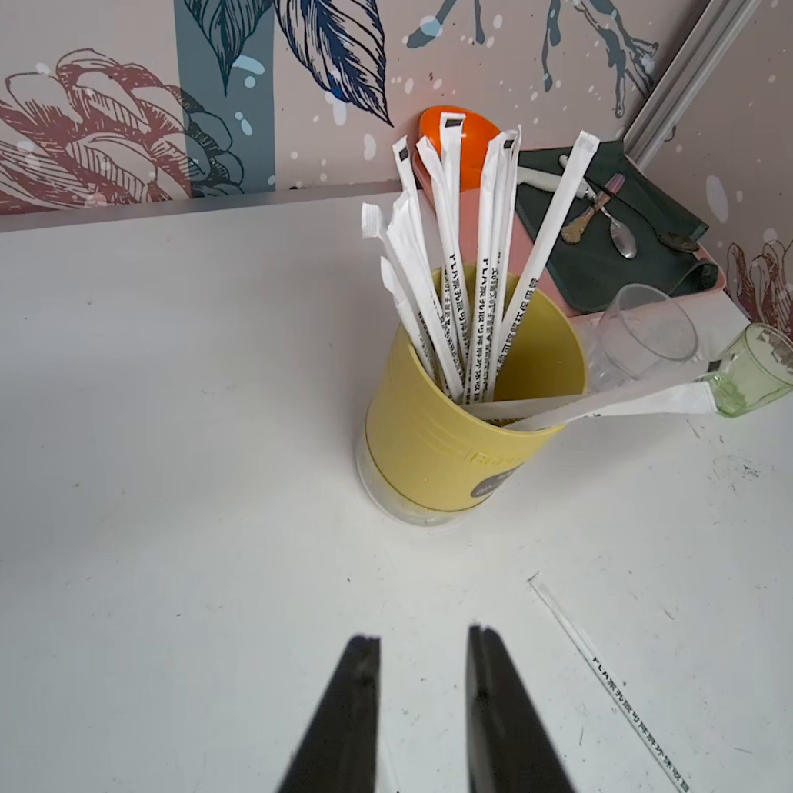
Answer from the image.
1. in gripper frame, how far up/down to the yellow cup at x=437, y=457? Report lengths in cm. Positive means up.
-9.6
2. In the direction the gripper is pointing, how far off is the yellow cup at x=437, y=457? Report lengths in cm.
18.2
